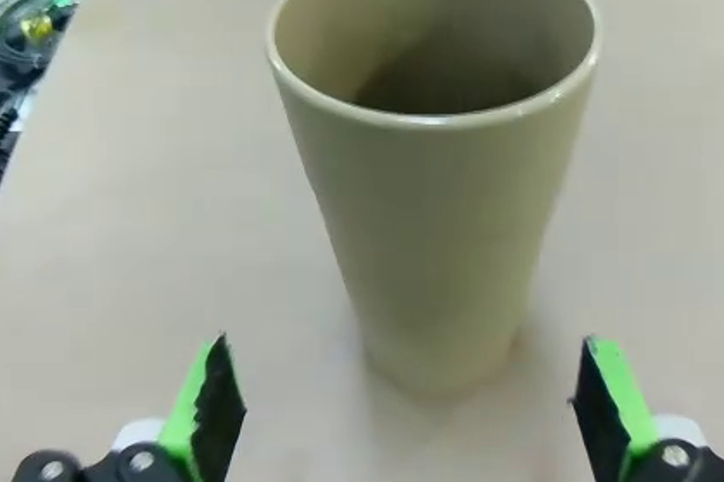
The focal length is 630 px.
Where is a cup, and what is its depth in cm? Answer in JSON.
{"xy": [436, 161], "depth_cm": 13.9}
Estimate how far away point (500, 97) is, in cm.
21.7
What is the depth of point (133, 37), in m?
0.45
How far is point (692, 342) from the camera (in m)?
0.25
